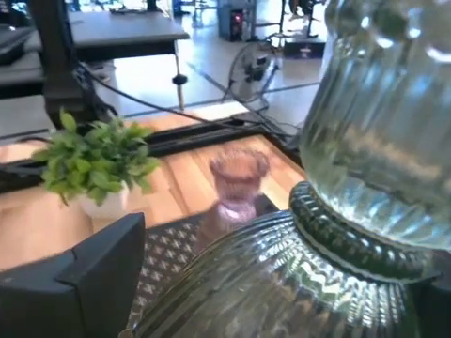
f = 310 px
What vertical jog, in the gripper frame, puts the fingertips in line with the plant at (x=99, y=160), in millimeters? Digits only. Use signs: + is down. 71
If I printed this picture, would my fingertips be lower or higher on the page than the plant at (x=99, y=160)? Lower.
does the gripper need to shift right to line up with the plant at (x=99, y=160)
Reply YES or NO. NO.
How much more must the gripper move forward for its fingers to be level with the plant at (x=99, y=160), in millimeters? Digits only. 283
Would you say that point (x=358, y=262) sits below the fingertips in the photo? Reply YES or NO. YES.
